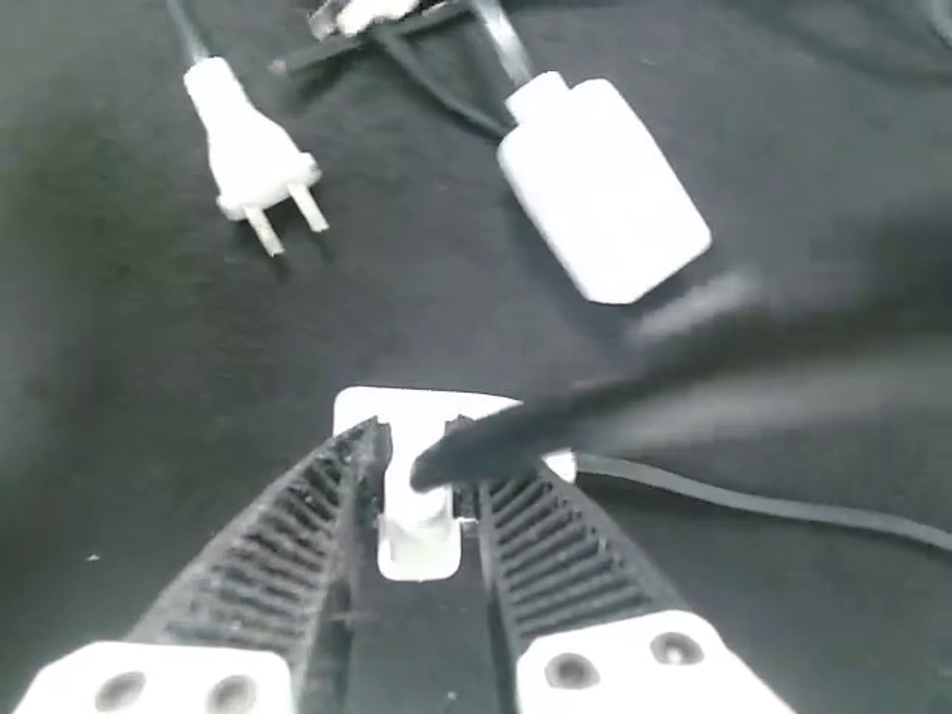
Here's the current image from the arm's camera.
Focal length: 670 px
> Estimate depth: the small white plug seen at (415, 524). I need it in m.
0.118 m or so.
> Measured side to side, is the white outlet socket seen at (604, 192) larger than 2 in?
No
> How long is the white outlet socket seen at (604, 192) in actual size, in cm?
My estimate is 5.9 cm.
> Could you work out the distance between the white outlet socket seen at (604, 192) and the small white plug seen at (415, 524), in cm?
~9.2 cm
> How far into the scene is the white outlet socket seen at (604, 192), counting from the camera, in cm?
It's roughly 16.3 cm from the lens.
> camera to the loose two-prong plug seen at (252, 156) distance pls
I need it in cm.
It's 16.8 cm away.
